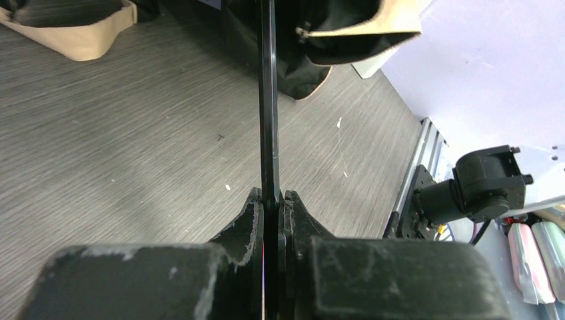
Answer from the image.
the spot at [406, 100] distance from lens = 27.7 in
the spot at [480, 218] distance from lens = 15.7 in
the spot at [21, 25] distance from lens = 8.4 in
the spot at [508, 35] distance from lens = 21.7 in
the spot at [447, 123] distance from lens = 27.1 in
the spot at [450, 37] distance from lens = 23.5 in
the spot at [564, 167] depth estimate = 13.6 in
